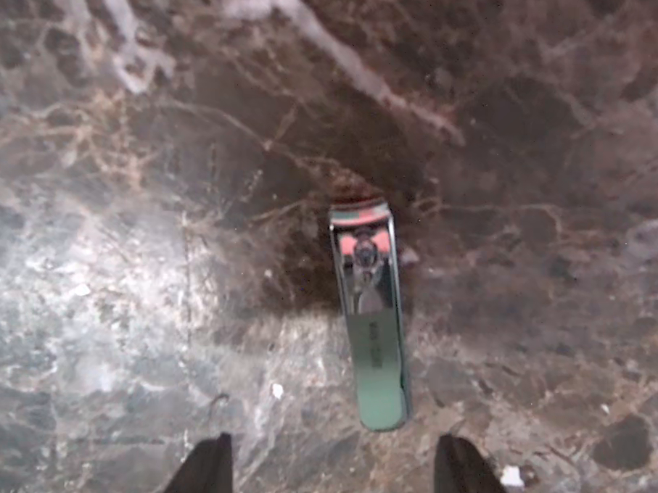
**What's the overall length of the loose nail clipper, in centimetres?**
5.6

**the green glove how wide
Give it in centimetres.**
not found

